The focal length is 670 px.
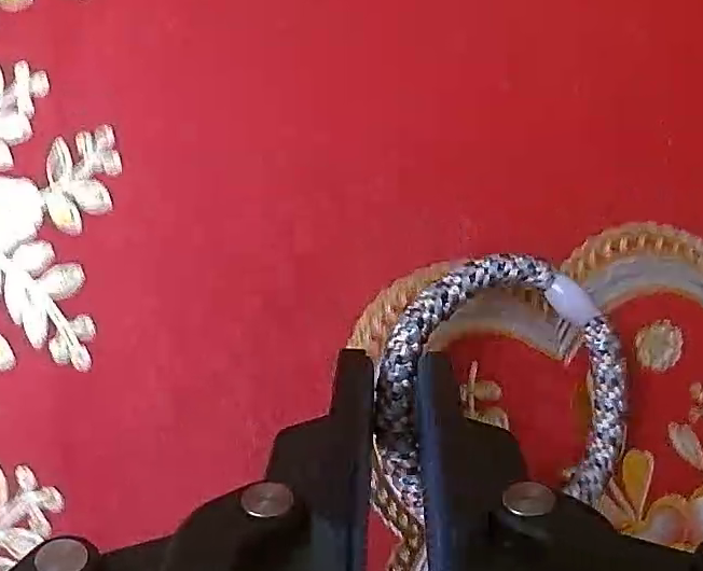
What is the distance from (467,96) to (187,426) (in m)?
0.10

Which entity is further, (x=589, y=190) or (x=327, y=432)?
(x=589, y=190)

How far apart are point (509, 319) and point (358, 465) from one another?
0.211 feet

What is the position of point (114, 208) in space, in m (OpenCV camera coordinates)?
(-0.056, -0.017, 0.150)

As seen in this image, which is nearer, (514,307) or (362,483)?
(362,483)

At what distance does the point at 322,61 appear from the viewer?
0.16m

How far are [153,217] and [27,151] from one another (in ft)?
0.14

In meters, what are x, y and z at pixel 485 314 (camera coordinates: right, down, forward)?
(0.029, 0.006, 0.144)

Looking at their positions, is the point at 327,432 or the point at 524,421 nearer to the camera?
the point at 327,432

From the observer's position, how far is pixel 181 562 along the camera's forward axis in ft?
0.23

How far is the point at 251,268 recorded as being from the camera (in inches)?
5.79

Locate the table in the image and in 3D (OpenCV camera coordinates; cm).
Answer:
(291, 116), at (-1.5, -4.0, 15.5)

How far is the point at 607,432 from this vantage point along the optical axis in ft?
0.43

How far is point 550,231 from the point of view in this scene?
149 mm

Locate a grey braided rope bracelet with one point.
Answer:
(598, 375)

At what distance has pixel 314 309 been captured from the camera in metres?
0.14

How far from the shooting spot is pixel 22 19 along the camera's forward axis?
16.4 cm

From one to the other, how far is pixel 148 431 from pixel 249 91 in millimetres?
84

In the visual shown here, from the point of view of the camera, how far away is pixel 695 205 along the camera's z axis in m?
0.15
